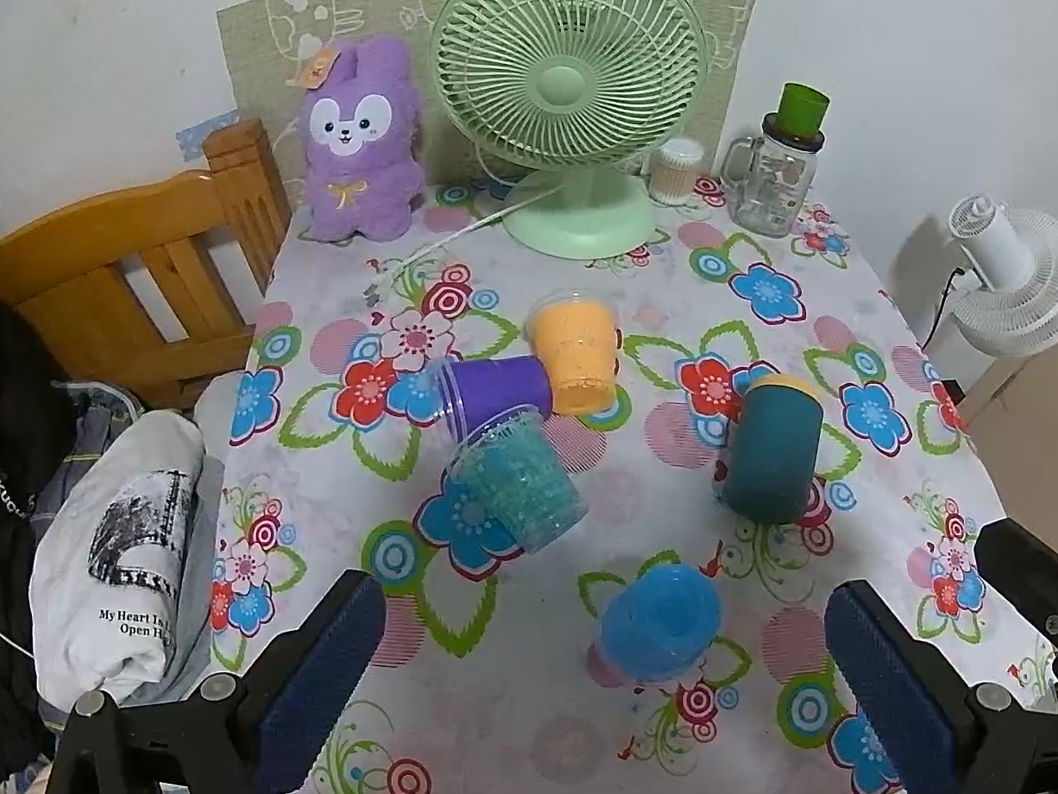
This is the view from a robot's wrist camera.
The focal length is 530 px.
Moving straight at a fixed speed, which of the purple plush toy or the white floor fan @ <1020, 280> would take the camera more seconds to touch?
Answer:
the white floor fan
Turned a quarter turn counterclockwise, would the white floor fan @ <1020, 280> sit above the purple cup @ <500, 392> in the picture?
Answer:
yes
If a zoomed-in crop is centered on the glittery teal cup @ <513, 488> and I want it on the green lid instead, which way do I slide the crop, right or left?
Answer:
right
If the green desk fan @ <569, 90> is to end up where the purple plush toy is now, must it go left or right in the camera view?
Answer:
left
